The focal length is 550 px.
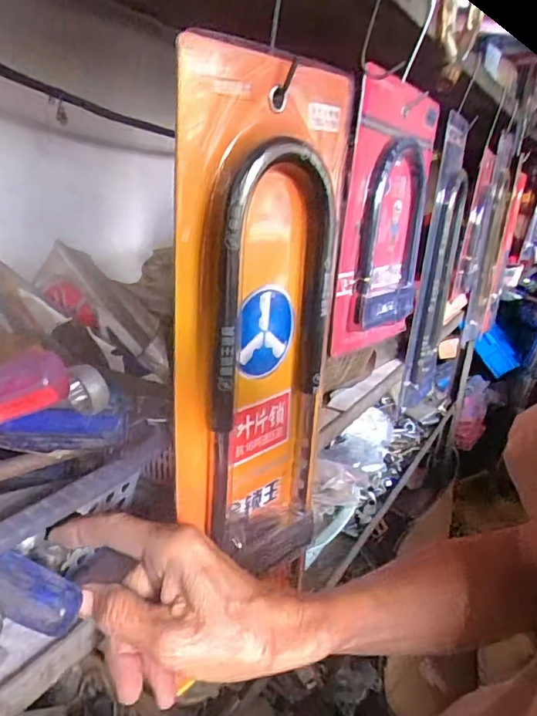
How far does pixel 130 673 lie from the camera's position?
0.281 metres

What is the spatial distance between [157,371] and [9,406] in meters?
0.134

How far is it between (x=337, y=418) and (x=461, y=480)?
4.497 ft

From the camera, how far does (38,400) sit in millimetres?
254

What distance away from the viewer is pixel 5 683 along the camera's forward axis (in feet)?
0.844

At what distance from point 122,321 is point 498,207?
0.982 m

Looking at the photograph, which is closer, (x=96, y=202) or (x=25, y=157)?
(x=25, y=157)

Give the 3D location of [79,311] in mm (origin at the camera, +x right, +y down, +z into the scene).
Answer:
(-139, -34, 401)

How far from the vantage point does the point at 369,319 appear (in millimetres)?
556

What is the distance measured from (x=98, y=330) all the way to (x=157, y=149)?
47.4 centimetres

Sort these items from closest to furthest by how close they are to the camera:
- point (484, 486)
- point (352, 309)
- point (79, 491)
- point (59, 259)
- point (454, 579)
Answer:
1. point (79, 491)
2. point (454, 579)
3. point (59, 259)
4. point (352, 309)
5. point (484, 486)

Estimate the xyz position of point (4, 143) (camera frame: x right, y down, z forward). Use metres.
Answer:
(-0.291, -0.236, 0.601)

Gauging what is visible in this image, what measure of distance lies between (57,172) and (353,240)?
38.8 centimetres

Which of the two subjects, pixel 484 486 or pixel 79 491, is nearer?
pixel 79 491

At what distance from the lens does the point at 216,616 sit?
0.270 m

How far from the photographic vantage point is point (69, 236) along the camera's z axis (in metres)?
0.715

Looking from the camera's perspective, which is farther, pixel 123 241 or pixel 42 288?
pixel 123 241

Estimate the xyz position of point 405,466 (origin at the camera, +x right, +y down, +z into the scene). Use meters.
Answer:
(0.267, 0.211, 1.064)

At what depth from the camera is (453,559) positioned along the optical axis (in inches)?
14.47

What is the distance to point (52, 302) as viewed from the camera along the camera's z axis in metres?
0.407

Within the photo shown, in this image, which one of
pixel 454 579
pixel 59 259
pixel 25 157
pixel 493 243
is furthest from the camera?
pixel 493 243

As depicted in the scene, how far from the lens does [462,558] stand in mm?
372

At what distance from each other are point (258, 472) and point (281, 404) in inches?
2.03
